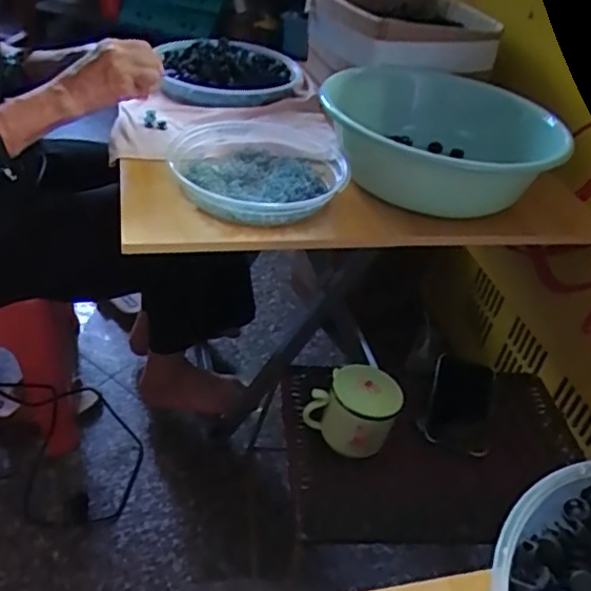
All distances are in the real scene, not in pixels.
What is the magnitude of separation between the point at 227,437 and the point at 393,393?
2.006 feet

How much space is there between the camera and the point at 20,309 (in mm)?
1407

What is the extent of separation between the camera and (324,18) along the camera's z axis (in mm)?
1148

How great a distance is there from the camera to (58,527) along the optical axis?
109.0 cm

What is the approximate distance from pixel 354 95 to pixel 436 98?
12.6cm

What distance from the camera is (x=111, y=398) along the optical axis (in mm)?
1439

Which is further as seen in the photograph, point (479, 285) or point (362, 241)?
point (479, 285)

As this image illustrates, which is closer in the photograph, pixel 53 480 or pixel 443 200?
pixel 443 200

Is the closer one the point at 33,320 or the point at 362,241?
the point at 362,241

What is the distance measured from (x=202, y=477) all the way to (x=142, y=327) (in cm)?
43.0

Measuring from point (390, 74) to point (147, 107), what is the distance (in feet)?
1.749

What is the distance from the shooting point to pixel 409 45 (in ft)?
3.424

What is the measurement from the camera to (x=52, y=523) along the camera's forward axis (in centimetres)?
109.9

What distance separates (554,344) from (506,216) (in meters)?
0.369

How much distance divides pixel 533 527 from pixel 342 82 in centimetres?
70.4

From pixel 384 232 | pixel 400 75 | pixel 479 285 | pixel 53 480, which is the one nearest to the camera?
pixel 384 232

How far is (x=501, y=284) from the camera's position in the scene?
125.0 centimetres

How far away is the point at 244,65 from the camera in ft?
4.077

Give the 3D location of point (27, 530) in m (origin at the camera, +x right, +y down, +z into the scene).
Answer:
(-0.467, 0.411, 1.059)

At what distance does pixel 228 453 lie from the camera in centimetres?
125.6

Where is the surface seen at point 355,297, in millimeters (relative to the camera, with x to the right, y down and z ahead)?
(159, 4, 1592)

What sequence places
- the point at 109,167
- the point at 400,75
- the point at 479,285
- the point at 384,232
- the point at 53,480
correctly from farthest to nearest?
the point at 479,285 > the point at 53,480 > the point at 109,167 > the point at 400,75 > the point at 384,232

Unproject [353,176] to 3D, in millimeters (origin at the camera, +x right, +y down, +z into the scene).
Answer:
(73, -150, 762)
